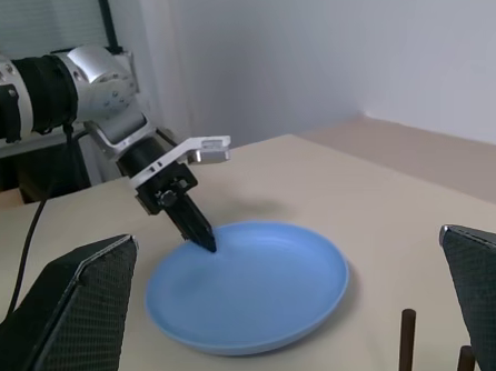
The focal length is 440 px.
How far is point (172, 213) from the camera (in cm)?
49.3
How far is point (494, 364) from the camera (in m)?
0.08
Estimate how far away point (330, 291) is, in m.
0.40
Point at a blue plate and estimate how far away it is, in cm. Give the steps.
Position in the image: (246, 299)
Endpoints: (147, 288), (345, 288)
Size in the image = 345 − 147 = 198 px
Actual size ≈ 18.8 cm
Depth = focal length × actual size / size in the image = 440 × 18.8 / 198 = 41.8 cm
